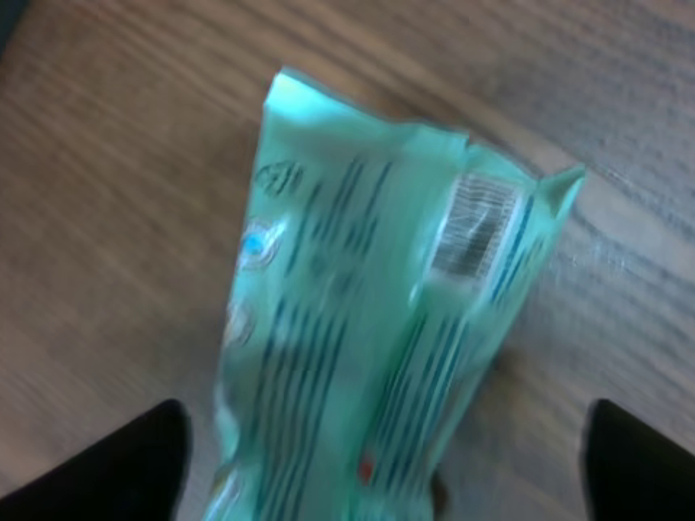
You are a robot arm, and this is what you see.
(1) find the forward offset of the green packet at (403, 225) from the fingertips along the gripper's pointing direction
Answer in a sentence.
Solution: The along-axis distance from the fingertips to the green packet works out to 0.026 m.
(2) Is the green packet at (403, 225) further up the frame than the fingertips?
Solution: Yes.
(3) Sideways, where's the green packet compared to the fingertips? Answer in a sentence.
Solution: To line the gripper up with the green packet, it needs to move 0.006 m right.
